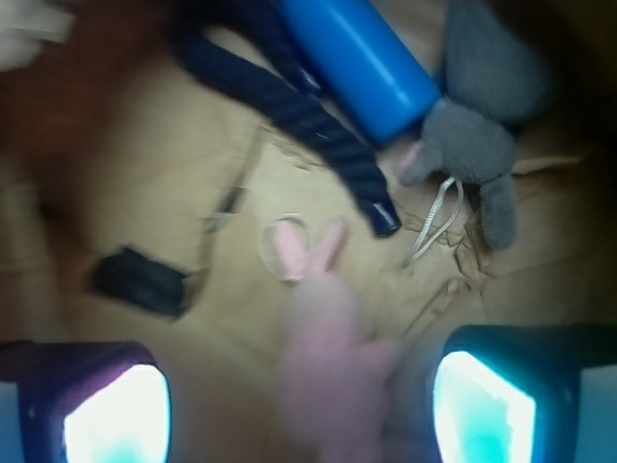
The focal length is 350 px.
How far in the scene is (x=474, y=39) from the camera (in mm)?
134

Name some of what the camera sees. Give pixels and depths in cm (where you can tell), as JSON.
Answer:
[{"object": "pink bunny", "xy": [327, 367], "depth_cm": 12.8}, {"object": "dark blue rope", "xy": [301, 109]}, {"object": "grey plush animal", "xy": [481, 121], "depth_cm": 13.5}, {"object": "blue bottle", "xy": [358, 51], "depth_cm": 14.3}]

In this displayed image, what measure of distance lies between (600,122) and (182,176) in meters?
0.19

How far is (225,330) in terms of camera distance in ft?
0.54

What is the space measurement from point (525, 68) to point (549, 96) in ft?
0.05

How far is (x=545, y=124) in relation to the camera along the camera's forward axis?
14.4 centimetres

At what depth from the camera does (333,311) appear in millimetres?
135

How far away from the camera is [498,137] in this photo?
13.5 centimetres

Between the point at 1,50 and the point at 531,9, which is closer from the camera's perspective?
the point at 1,50

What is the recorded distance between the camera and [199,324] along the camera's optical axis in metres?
0.16

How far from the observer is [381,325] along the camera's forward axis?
0.532 ft

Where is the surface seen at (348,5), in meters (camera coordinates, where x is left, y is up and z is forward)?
(-0.017, 0.093, 0.143)

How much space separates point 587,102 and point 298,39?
0.399 ft

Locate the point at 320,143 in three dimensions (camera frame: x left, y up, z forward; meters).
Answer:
(-0.006, 0.041, 0.165)

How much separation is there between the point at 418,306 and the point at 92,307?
154mm

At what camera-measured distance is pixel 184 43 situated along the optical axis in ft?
0.57
